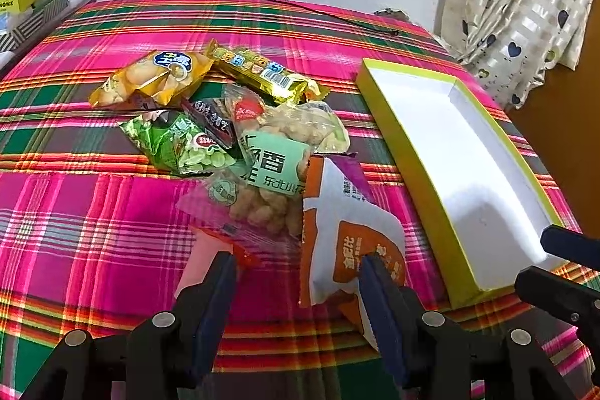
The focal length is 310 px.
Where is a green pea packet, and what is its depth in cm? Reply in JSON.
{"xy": [172, 141], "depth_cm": 20.8}
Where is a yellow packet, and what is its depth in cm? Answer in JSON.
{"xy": [156, 80], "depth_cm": 22.7}
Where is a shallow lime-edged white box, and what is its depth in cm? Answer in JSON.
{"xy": [479, 200], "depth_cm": 25.8}
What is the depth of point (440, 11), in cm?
76.0
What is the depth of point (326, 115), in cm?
27.3
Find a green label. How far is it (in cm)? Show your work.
Pixel: (273, 155)
Opposite edges: (268, 189), (276, 134)
Span in pixels = √((276 - 268)² + (189 - 134)²) = 56 px
Real span ≈ 3.3 cm
Distance from the camera = focal length × real span / span in pixels = 310 × 3.3 / 56 = 18.3 cm
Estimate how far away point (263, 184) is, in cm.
17.7
